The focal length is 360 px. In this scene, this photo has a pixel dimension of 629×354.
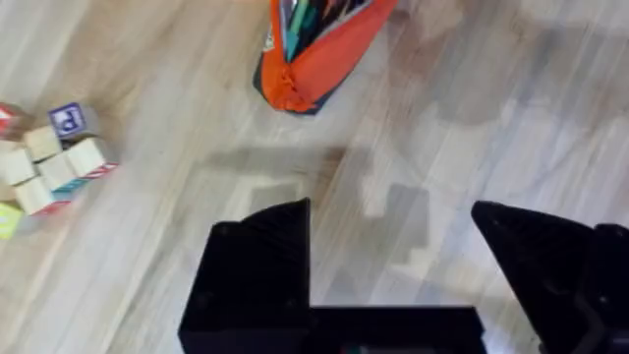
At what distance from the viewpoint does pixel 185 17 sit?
0.387m

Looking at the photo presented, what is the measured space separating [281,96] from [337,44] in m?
0.068

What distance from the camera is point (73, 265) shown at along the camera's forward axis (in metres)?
0.377

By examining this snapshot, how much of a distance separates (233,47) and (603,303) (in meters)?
0.372

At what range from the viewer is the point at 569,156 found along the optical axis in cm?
39.5

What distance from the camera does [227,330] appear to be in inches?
4.63

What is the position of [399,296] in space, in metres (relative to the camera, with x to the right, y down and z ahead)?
(0.095, 0.125, 0.386)

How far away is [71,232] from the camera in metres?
0.378

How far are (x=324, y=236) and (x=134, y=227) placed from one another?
0.203 m

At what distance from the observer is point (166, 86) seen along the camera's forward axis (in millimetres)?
385

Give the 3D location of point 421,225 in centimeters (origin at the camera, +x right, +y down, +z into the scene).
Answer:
(11.9, 4.9, 38.9)

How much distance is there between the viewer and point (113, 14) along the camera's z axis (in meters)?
0.385

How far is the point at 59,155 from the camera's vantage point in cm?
35.0

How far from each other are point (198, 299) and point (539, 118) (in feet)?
1.344

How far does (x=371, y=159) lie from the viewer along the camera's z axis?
389 millimetres

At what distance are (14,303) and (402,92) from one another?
46.8cm

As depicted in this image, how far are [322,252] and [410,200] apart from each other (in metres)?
0.110

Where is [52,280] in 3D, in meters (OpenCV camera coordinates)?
(-0.272, 0.105, 0.376)

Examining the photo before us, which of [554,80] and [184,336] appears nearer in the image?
[184,336]
